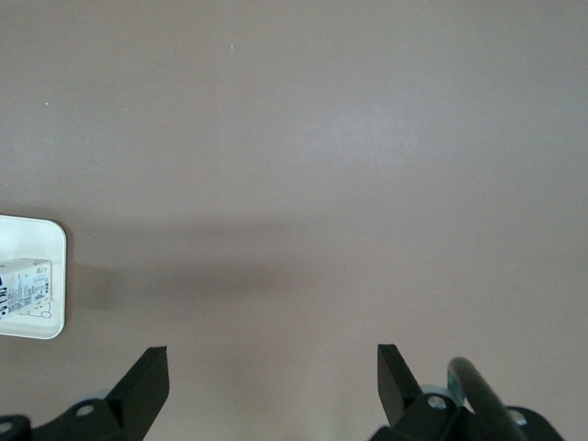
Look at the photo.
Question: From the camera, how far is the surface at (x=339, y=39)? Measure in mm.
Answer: 557 millimetres

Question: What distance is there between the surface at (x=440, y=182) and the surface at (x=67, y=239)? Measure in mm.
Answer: 649 millimetres

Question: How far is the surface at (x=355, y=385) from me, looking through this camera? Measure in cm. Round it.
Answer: 64 centimetres

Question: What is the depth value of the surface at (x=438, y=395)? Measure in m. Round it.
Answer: 0.12 metres

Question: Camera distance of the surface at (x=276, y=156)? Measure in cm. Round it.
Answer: 59 centimetres

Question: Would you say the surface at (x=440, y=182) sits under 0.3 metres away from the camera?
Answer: No

